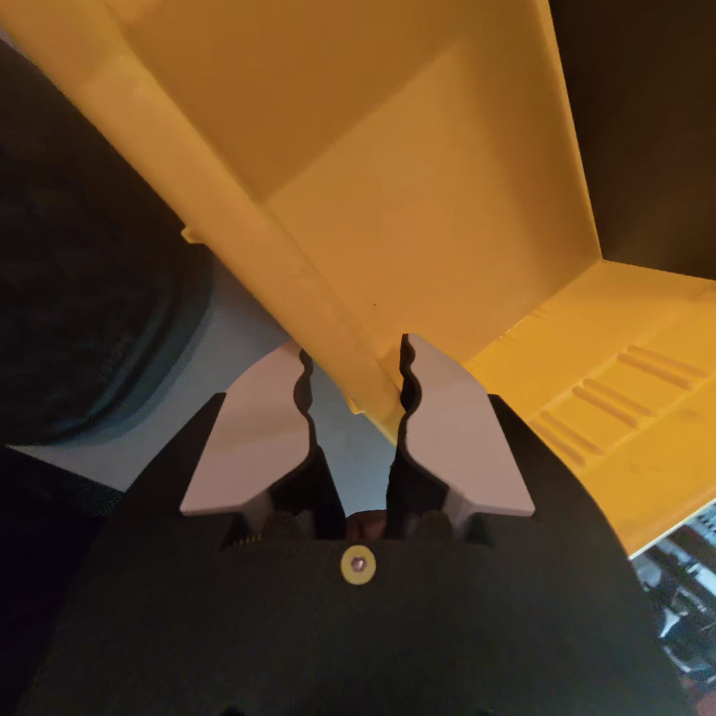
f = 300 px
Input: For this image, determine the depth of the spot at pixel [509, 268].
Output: 16.0 centimeters
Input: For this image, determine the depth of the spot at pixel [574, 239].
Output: 16.0 centimeters
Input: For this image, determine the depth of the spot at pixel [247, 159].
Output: 11.1 centimeters
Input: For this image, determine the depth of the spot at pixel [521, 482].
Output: 6.8 centimeters
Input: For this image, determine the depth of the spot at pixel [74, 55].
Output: 5.9 centimeters
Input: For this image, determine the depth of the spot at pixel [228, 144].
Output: 10.7 centimeters
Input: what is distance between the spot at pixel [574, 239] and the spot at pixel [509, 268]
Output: 3.9 centimeters
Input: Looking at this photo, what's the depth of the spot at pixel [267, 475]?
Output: 6.8 centimeters
